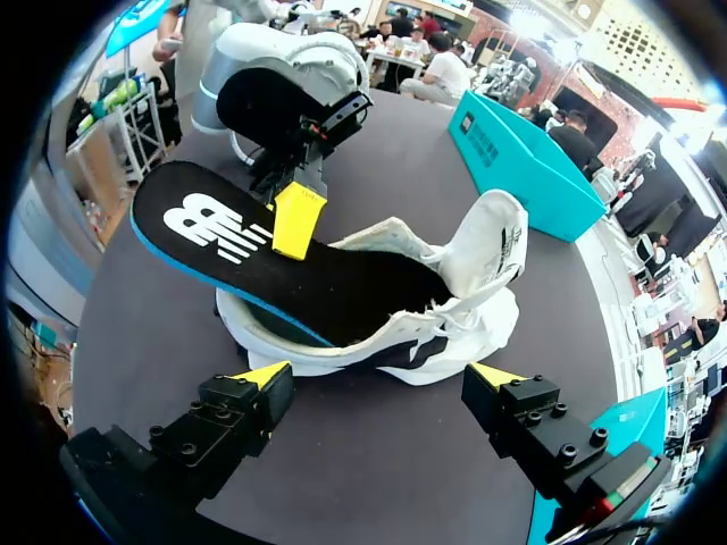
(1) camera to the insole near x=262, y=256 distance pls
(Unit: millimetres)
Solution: 115 millimeters
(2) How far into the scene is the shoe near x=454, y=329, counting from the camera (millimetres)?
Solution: 173 millimeters
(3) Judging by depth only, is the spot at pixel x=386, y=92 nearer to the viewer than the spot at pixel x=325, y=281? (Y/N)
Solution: N
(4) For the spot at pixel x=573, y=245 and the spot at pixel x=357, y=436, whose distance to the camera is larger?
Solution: The spot at pixel x=573, y=245
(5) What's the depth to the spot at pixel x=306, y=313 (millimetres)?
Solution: 126 millimeters
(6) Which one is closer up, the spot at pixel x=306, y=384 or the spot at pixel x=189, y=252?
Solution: The spot at pixel x=189, y=252
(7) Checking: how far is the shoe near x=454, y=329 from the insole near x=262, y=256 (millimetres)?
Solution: 142 millimeters
